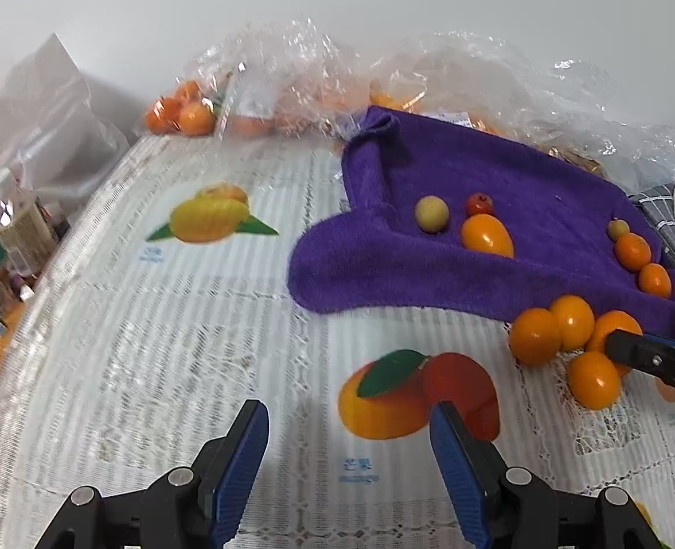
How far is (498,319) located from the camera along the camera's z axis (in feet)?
0.64

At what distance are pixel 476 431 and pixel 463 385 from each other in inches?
1.00

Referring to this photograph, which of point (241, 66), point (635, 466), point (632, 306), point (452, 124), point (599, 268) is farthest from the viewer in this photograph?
point (452, 124)

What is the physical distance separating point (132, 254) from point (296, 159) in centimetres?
15.7

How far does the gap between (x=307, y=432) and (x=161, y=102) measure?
0.34m

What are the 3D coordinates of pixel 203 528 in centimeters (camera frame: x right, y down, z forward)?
(-2.9, 5.2, 5.6)

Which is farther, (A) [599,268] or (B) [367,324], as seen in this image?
(A) [599,268]

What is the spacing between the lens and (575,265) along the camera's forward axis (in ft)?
0.81

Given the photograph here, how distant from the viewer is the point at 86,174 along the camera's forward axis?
345mm

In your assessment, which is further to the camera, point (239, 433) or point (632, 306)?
point (632, 306)

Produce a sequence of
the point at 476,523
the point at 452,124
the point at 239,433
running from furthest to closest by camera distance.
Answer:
the point at 452,124 → the point at 239,433 → the point at 476,523

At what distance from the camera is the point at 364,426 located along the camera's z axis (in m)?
0.14

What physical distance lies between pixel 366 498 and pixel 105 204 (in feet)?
0.88

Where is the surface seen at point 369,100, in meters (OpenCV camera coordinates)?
(0.029, -0.170, 0.311)

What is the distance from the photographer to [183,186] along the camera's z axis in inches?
9.82

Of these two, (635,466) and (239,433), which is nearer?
(239,433)

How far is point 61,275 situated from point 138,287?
6.7 centimetres

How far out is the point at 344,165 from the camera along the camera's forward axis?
0.24m

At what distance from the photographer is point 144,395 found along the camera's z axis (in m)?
0.14

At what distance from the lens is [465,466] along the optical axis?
73mm

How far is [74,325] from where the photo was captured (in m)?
0.16

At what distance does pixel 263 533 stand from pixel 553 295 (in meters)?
0.20

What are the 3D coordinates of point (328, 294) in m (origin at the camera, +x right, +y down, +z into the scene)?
(-0.005, 0.010, 0.182)
